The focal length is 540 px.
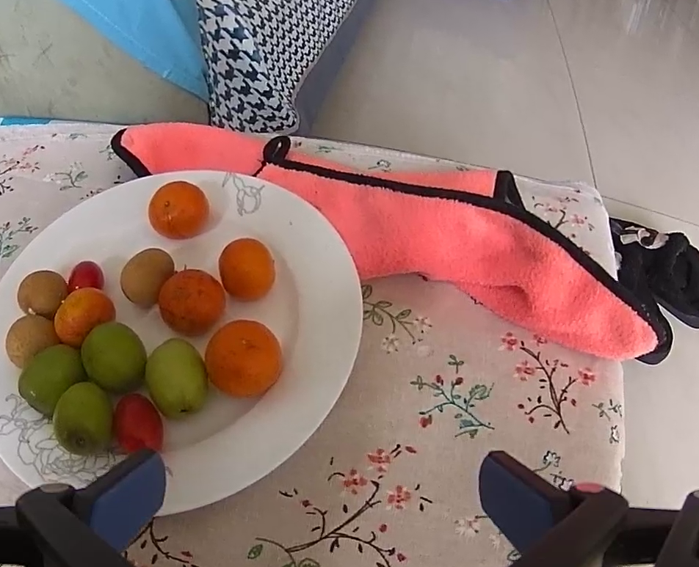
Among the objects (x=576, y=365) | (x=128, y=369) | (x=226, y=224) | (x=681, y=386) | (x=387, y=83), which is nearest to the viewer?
(x=128, y=369)

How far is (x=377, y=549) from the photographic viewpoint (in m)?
0.204

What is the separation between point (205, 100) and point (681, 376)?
67.8cm

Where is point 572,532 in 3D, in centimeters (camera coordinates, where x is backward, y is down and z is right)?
(-7.1, 3.7, 3.4)

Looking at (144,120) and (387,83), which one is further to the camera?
(387,83)

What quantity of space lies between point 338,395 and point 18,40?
38.1cm

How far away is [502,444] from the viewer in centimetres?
23.8

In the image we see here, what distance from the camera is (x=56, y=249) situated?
0.284 m

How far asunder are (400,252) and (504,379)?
8.1 cm

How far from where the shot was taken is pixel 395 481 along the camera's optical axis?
224 millimetres

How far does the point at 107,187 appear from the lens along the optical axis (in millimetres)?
343

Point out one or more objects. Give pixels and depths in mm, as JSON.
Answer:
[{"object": "plate", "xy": [322, 306], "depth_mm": 260}]

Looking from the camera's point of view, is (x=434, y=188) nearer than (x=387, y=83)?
Yes

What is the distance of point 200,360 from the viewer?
0.227 metres

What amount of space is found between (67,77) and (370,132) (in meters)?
0.624

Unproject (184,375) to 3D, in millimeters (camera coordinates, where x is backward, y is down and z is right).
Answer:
(-219, 38, -69)

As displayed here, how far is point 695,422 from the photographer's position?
60.7 cm

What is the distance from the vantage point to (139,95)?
38.5cm
